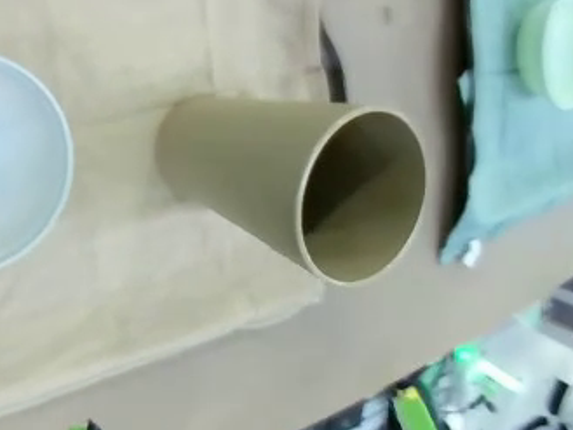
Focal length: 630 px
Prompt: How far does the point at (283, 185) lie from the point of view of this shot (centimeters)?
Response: Around 28.7 centimeters

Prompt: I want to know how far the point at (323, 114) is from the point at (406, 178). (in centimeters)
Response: Around 6.7 centimeters

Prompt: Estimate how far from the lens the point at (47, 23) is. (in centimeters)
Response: Around 34.9 centimeters

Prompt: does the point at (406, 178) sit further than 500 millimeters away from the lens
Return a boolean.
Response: False

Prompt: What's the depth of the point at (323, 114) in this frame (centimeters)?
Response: Around 29.6 centimeters

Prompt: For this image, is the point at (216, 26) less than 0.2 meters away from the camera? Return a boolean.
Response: False

